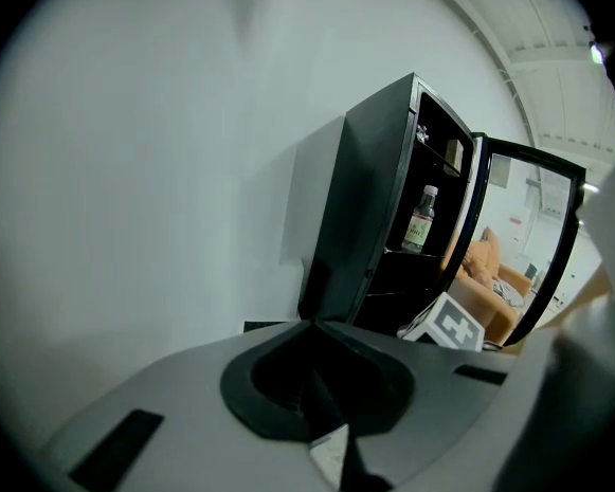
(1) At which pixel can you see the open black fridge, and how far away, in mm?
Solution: (369,219), 392 millimetres
